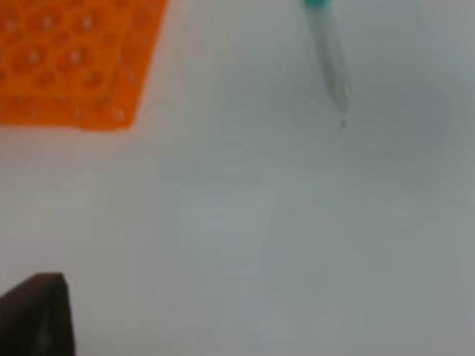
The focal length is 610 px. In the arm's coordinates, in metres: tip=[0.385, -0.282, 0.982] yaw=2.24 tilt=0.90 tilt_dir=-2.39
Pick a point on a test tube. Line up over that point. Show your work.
Test tube: at (327, 51)
Where the gripper would land: below the image
Gap right in the image ≈ 0.003 m
Gap up in the image ≈ 0.274 m
Image right, in the arm's axes = (cos(yaw), sin(yaw)) = (cos(2.24), sin(2.24)) = (-0.620, 0.784)
Image up, in the arm's axes = (-sin(yaw), cos(yaw)) = (-0.784, -0.620)
Move = gap right · image right + gap up · image up = 0.003 · (-0.620, 0.784) + 0.274 · (-0.784, -0.620) = (-0.217, -0.168) m
New position = tip + move = (0.385, -0.282) + (-0.217, -0.168) = (0.168, -0.450) m
Length of the move = √((-0.217)² + (-0.168)²) = 0.274 m
Already lined up (within 0.02 m)? 0.274 ≥ 0.02, so no
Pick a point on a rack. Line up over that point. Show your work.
Rack: at (54, 46)
Where the gripper would land: below the image
Gap right in the image ≈ -0.193 m
Gap up in the image ≈ 0.259 m
Image right, in the arm's axes = (cos(yaw), sin(yaw)) = (cos(2.24), sin(2.24)) = (-0.620, 0.784)
Image up, in the arm's axes = (-sin(yaw), cos(yaw)) = (-0.784, -0.620)
Move = gap right · image right + gap up · image up = -0.193 · (-0.620, 0.784) + 0.259 · (-0.784, -0.620) = (-0.083, -0.312) m
New position = tip + move = (0.385, -0.282) + (-0.083, -0.312) = (0.302, -0.594) m
Length of the move = √((-0.083)² + (-0.312)²) = 0.323 m
Already lined up (within 0.02 m)? 0.323 ≥ 0.02, so no
